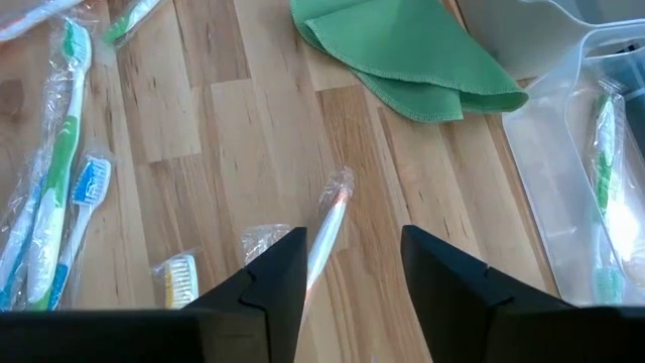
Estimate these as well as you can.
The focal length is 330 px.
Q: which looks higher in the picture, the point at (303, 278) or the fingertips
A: The fingertips.
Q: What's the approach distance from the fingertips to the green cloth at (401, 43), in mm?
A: 181 mm.
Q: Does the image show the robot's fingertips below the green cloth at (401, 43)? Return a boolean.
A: True.
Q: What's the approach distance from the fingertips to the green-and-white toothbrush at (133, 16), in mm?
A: 159 mm.
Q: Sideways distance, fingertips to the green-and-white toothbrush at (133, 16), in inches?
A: Left by 5.9 in.
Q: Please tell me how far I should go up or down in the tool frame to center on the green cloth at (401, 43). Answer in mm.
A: Up by 67 mm.
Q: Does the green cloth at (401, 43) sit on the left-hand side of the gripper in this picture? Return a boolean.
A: False
